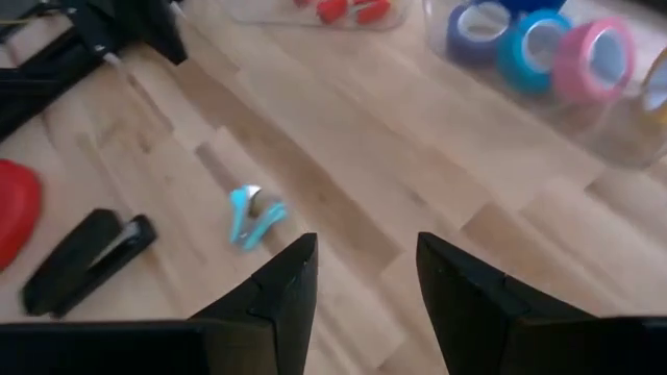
Operator: Which direction and how far sideways to align the fingertips with the black stapler at pixel (x=102, y=244)? [cm] Leave out the unit. Count right as positive.
Robot: -22.3
Operator: Tell me how far the end effector's fingertips are from the blue tape roll at pixel (x=524, y=64). [cm] Leave out the unit.
Robot: 25.1
Operator: Looking down the gripper's axis, how far ahead of the tips is the teal staple remover? [cm] Leave out the unit.
Robot: 20.0
Operator: How far in the gripper's pointing direction does the black stapler at pixel (x=102, y=244) lie beyond the fingertips? [cm] Leave out the unit.
Robot: 16.9
Operator: State the lateral offset of the teal staple remover with respect to the gripper tips. [cm] Leave out the unit. Positive means right.
Robot: -8.5
